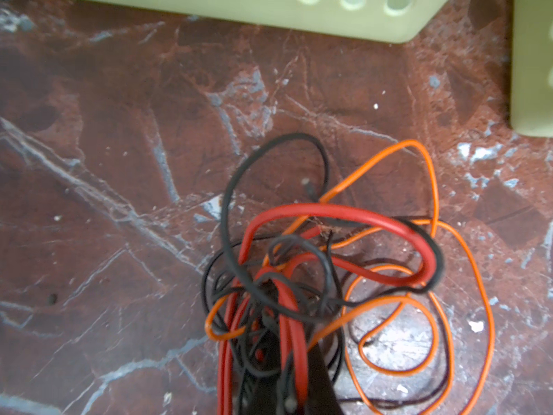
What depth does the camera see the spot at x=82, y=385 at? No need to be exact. 4 inches.
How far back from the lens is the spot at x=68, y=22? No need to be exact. 4 inches.
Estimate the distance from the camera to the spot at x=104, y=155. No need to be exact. 4 inches.
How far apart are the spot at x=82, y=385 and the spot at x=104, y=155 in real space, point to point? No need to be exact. 4 inches.
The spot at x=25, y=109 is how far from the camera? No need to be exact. 4 inches.
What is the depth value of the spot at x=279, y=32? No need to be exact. 4 inches.
